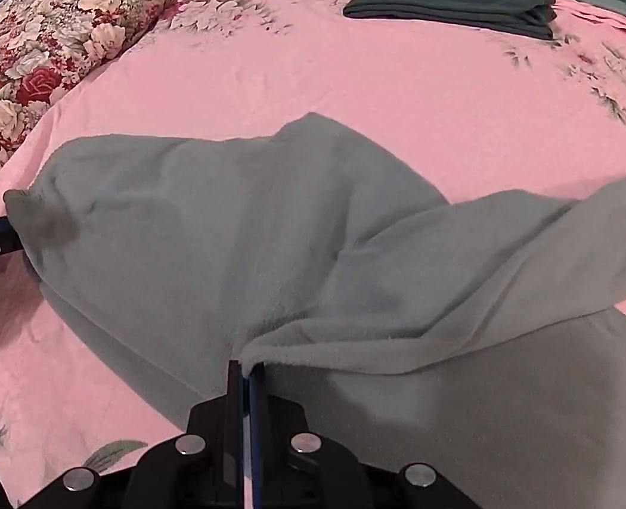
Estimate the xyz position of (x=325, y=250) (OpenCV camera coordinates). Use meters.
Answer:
(0.006, -0.002, 0.176)

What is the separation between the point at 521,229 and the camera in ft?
0.54

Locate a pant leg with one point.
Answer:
[611,247]

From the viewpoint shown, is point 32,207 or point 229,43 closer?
point 32,207

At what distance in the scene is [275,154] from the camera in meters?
0.22

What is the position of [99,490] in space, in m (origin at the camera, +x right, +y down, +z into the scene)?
(-0.041, 0.048, 0.054)

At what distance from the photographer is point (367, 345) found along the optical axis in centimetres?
14.2

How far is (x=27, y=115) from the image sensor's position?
376mm

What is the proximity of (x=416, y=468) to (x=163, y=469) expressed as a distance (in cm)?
5.4

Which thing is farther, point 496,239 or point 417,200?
point 417,200

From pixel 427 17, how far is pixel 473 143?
0.22 meters

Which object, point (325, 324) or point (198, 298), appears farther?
point (198, 298)

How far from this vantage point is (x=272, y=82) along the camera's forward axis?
0.31m

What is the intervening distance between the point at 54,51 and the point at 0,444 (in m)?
0.53

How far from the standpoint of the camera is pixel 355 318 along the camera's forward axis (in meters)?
0.15

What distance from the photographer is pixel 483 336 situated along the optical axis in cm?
14.1

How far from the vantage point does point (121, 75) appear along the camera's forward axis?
0.41 metres

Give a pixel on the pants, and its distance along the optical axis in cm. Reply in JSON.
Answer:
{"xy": [223, 247], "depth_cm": 19.2}

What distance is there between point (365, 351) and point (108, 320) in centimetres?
13.6
